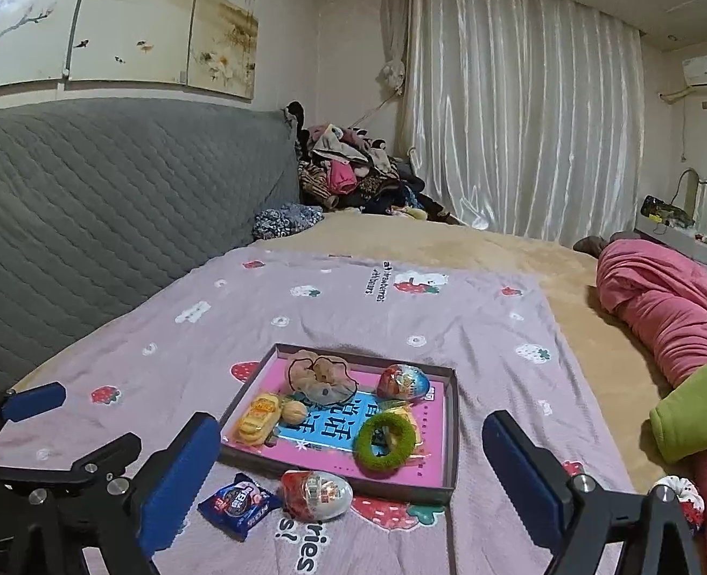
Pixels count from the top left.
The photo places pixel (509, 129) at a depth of 2200 millimetres.
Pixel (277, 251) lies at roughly 1083 millimetres from the camera.
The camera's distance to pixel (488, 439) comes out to 105 millimetres.
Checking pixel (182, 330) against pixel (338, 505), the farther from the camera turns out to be pixel (182, 330).
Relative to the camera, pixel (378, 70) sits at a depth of 2378 millimetres.
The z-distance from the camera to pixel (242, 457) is 351 millimetres.
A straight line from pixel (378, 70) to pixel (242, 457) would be 2910 millimetres long.
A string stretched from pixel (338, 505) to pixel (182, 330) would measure 497 millimetres.
